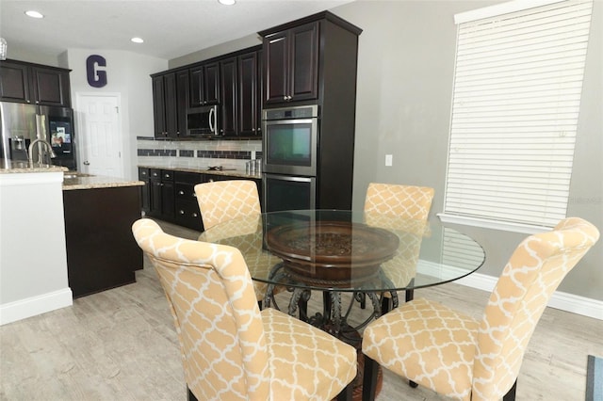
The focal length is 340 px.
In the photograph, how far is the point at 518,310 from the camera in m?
0.91

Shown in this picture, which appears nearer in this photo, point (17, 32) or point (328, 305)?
point (328, 305)

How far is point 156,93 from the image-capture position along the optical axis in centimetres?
566

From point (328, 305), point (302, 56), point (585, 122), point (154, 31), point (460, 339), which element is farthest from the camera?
point (154, 31)

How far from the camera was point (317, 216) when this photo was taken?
2.26m

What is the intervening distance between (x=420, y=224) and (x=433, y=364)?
44.2 inches

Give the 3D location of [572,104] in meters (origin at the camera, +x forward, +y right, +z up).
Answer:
(2.43, 1.94, 0.69)

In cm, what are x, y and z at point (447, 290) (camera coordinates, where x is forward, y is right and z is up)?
(289, 124, -77)

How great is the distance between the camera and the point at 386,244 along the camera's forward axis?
157 centimetres

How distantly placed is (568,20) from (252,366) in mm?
3049

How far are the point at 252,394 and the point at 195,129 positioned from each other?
464 centimetres

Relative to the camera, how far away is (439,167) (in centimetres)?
304

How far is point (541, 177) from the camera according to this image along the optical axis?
2.60 meters

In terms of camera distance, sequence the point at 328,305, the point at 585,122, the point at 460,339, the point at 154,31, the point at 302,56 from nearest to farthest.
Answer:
the point at 460,339
the point at 328,305
the point at 585,122
the point at 302,56
the point at 154,31

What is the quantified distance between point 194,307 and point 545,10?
3.08 meters

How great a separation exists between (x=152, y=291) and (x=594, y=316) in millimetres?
3387

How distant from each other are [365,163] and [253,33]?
95.1 inches

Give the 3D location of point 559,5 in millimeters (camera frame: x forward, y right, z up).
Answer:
(2408, 1831, 1390)

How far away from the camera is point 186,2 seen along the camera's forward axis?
356cm

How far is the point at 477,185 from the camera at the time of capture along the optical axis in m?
2.90

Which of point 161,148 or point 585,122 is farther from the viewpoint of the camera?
point 161,148

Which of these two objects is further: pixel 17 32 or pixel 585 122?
pixel 17 32

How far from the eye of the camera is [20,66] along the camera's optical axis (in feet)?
16.2
